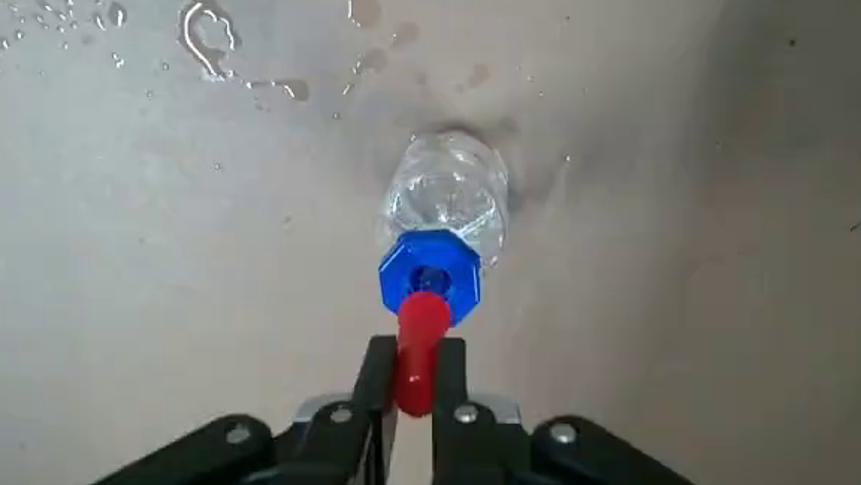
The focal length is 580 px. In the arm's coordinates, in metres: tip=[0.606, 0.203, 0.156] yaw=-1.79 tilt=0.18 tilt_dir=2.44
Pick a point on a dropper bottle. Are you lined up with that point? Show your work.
Dropper bottle: pixel (446, 193)
Spot straight below the gripper: (435, 298)
Error right in the image: about -0.002 m
Error up in the image: about 0.018 m
Image right, in the arm's axes = (cos(yaw), sin(yaw)) = (cos(-1.79), sin(-1.79)) = (-0.217, -0.976)
Image up, in the arm's axes = (-sin(yaw), cos(yaw)) = (0.976, -0.217)
Move = error right * image right + error up * image up = -0.002 * (-0.217, -0.976) + 0.018 * (0.976, -0.217) = (0.018, -0.002) m
New position = tip + move = (0.606, 0.203) + (0.018, -0.002) = (0.624, 0.201) m
Distance to move = sqrt(0.018^2 + (-0.002)^2) = 0.018 m
Lined up (within 0.02 m)? 0.018 < 0.02, so yes
